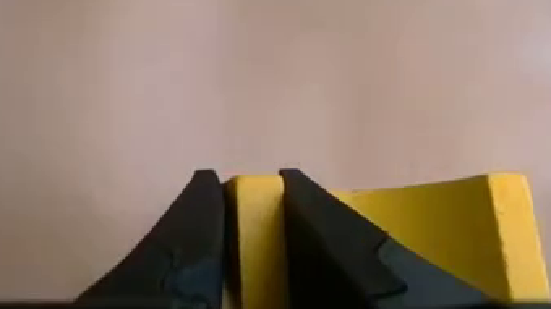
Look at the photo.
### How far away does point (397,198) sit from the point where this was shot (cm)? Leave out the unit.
10.7

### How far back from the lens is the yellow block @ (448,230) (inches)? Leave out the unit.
4.1

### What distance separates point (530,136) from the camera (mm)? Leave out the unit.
264

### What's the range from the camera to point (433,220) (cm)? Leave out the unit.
10.5

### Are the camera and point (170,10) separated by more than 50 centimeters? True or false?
false

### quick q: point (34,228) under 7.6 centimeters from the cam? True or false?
false

